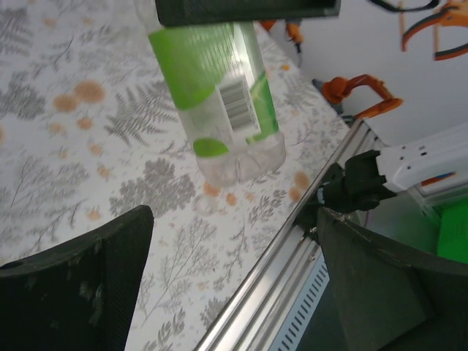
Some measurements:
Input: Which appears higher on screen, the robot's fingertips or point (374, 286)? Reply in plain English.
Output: The robot's fingertips are higher in the picture.
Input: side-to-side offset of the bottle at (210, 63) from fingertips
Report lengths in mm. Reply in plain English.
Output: The TCP must translate sideways to align with the bottle at (210, 63), by 12 mm left.
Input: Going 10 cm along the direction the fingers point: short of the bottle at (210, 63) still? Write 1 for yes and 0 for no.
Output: 0
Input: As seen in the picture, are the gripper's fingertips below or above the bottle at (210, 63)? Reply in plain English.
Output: In the picture, the gripper's fingertips are below the bottle at (210, 63).
